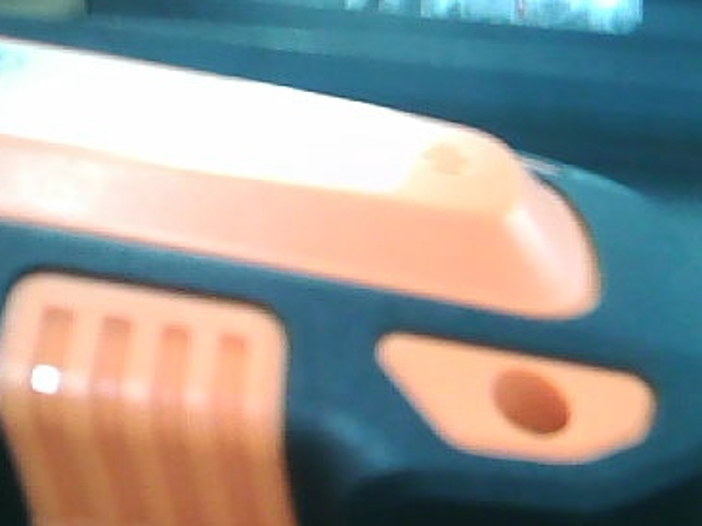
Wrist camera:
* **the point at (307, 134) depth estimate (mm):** 88
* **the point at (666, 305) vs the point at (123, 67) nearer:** point at (666, 305)
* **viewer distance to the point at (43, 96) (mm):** 85
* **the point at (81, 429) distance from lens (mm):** 62
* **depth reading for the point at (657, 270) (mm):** 78
